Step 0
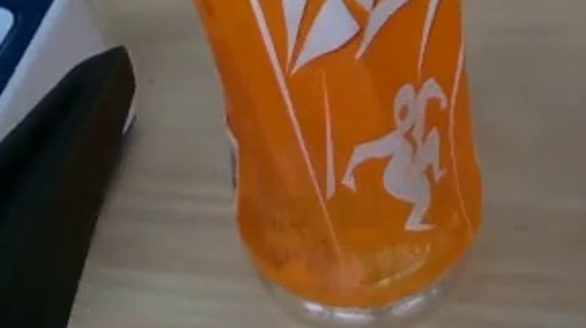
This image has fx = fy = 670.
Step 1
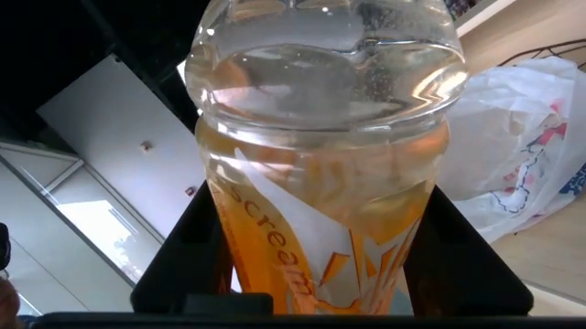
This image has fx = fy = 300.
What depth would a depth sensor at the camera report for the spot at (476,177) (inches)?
18.9

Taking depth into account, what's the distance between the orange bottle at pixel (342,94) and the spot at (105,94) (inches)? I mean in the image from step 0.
1.9

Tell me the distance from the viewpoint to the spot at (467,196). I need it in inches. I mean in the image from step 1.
18.3

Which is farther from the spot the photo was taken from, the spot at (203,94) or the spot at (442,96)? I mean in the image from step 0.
spot at (203,94)

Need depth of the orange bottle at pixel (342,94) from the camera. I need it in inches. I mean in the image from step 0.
5.3

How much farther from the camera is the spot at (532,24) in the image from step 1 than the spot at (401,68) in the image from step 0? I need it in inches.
18.9

